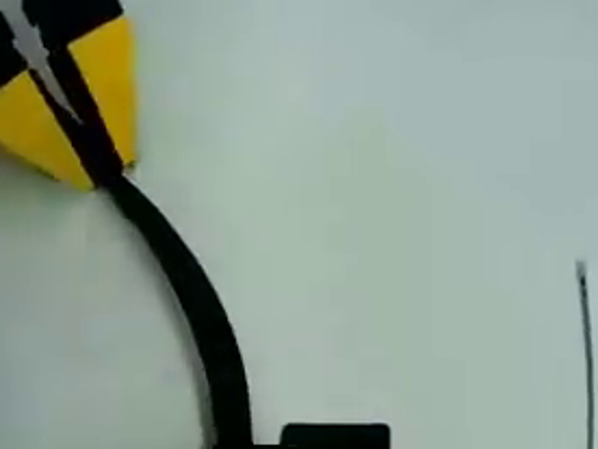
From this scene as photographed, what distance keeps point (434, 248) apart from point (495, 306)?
0.150 ft

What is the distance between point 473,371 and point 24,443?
17.8cm

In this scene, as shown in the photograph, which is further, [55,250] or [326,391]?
[326,391]

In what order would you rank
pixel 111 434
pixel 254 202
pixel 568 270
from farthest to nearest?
1. pixel 568 270
2. pixel 254 202
3. pixel 111 434

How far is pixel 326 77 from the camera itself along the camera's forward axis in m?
0.206

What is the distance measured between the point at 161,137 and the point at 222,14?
0.250 feet

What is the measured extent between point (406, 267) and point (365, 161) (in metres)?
0.050

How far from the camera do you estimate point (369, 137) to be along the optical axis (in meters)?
0.205

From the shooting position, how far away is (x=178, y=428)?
0.127 m

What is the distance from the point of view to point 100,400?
120 millimetres

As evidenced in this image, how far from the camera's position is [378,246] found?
0.185 metres

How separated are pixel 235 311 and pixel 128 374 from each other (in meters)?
0.041

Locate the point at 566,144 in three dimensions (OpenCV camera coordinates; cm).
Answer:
(20.5, -6.4, 30.4)

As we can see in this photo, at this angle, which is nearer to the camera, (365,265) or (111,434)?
(111,434)

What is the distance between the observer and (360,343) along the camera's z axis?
0.165 metres

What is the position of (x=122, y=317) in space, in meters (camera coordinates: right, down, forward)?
(-0.055, 0.028, 0.131)

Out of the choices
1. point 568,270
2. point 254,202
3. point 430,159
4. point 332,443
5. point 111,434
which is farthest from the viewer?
point 568,270

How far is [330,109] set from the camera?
0.655ft

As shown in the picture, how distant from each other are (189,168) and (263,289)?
2.00 inches

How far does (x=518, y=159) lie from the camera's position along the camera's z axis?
25.9 centimetres

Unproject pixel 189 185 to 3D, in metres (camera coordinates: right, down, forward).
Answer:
(-0.039, -0.014, 0.157)

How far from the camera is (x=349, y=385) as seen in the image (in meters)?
0.157
